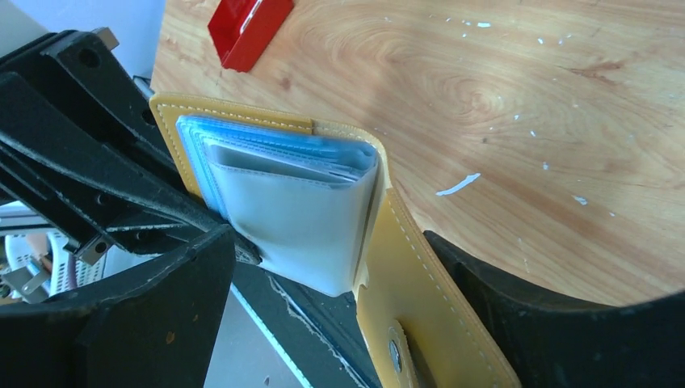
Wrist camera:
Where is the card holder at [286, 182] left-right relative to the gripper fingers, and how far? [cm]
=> Left 1.2 cm
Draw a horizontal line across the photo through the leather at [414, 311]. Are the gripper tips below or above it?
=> Above
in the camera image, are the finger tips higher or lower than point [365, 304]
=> Higher
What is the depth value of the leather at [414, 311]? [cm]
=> 9.8 cm
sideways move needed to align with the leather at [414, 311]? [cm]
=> Right 2.8 cm
